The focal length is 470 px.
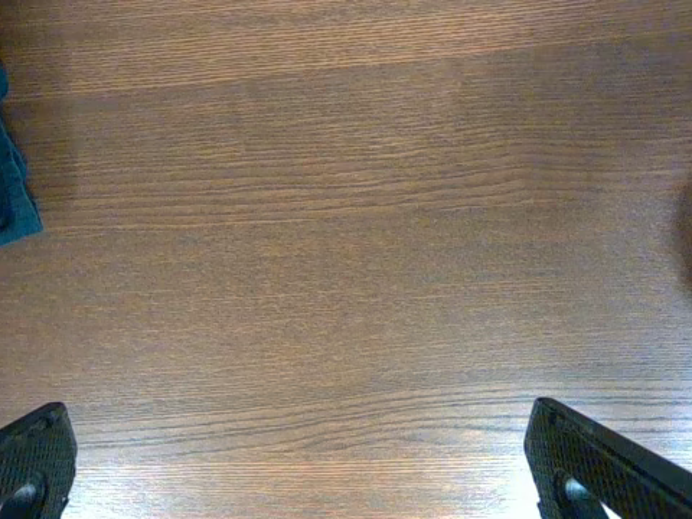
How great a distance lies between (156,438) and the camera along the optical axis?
34.1cm

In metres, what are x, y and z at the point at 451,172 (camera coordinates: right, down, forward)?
(0.073, -0.061, 0.337)

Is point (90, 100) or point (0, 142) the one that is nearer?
point (0, 142)

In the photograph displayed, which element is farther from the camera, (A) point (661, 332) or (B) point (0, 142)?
(A) point (661, 332)

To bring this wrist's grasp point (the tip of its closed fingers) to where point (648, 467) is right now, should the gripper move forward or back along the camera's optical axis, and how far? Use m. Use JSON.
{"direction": "back", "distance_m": 0.025}

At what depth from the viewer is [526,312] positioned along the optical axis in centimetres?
34.3

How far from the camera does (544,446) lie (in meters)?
0.09

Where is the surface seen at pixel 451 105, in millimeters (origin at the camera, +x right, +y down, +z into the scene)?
(73, -108, 336)

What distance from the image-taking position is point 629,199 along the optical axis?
0.34 metres

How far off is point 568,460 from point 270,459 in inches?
11.75

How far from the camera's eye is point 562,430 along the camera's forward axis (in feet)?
0.28

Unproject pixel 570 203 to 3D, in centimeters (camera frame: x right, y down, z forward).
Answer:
(15.5, -3.9, 34.0)

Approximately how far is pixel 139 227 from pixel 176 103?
0.311 ft

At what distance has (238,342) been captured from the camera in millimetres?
339

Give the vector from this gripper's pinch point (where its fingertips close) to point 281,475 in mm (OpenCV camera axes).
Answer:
(-39, 127, 250)

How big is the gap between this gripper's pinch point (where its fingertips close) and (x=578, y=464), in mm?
50

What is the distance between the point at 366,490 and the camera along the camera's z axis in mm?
346

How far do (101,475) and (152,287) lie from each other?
151 millimetres

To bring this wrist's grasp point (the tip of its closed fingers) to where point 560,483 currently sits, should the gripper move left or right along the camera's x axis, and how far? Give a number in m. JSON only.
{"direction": "right", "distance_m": 0.048}

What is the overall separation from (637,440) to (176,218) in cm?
36.6

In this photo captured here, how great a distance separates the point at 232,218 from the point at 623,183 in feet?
0.90

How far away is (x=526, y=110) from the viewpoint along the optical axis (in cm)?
33.7

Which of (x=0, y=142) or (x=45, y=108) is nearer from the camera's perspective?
(x=0, y=142)

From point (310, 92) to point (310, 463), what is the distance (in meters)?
0.27

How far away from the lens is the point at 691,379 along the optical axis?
0.35m
